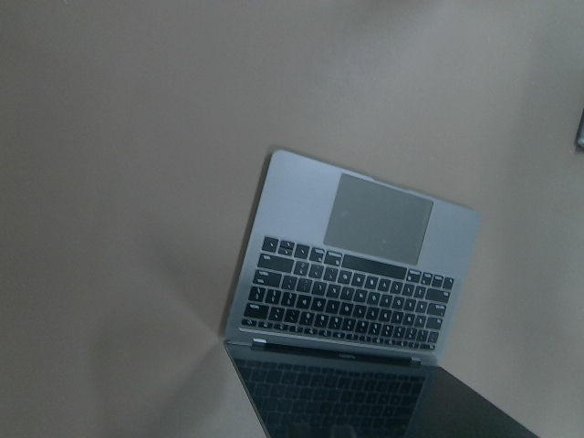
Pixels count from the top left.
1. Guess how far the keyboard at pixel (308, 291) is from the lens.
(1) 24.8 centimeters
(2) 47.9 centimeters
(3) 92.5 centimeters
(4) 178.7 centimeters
(2) 47.9 centimeters
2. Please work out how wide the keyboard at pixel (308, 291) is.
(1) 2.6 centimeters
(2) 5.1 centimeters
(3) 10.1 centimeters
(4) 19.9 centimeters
(3) 10.1 centimeters
